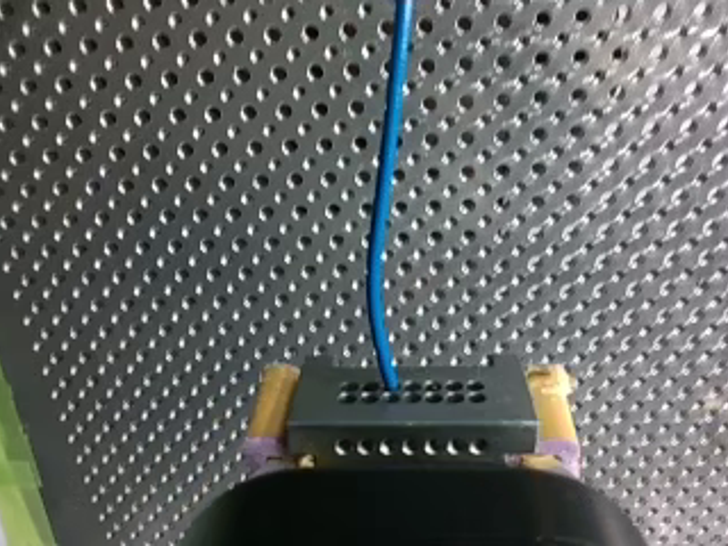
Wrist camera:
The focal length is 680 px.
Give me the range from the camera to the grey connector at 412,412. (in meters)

0.111 m.

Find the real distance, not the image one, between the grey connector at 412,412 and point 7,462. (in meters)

My estimate is 0.513 m.

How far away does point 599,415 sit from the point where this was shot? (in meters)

Roughly 0.457 m from the viewpoint.

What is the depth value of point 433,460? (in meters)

Roughly 0.111 m from the viewpoint.

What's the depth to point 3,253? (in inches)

Close to 17.5 in.

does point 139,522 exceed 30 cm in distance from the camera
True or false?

True.

